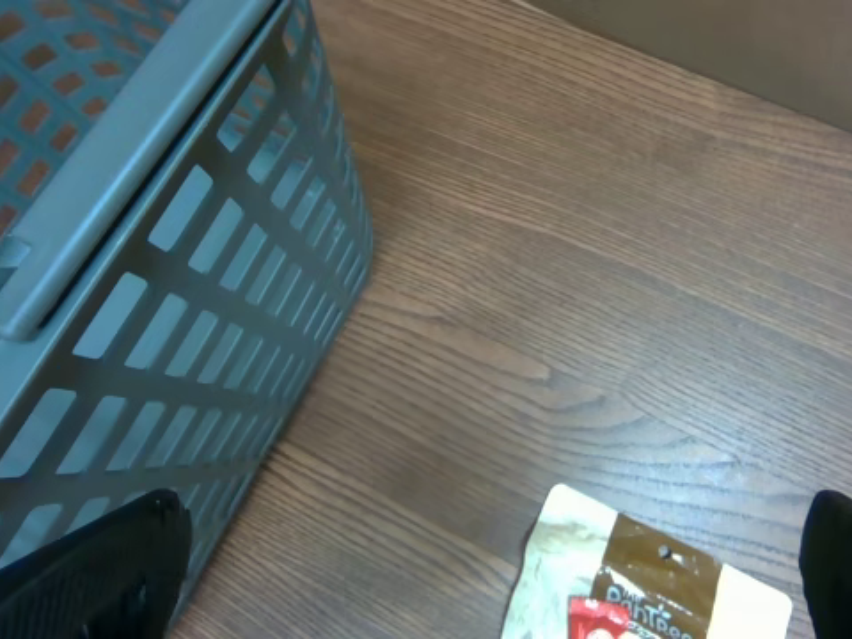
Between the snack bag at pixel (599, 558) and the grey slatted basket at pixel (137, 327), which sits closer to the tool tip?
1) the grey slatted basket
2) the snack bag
1
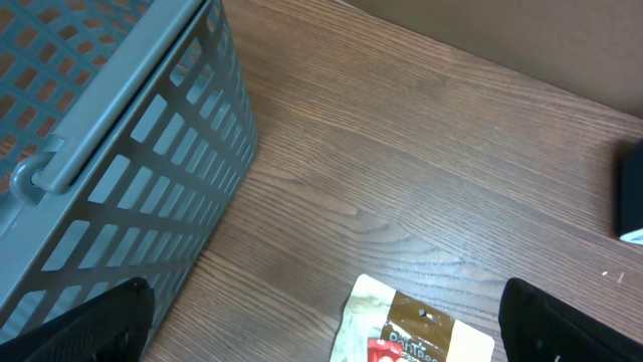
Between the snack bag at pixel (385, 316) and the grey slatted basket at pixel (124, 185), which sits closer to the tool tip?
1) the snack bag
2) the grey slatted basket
2
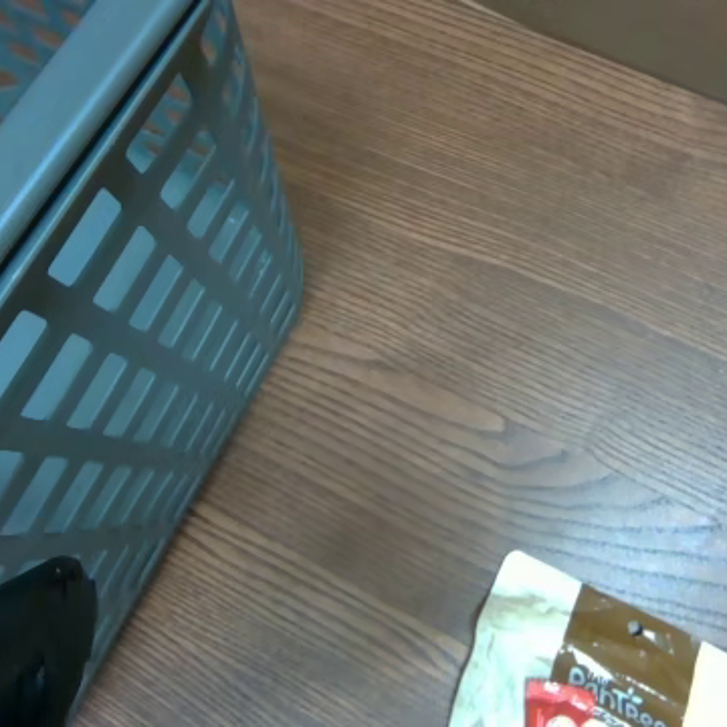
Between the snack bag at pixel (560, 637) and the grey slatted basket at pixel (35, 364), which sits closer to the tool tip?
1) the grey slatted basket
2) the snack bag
1
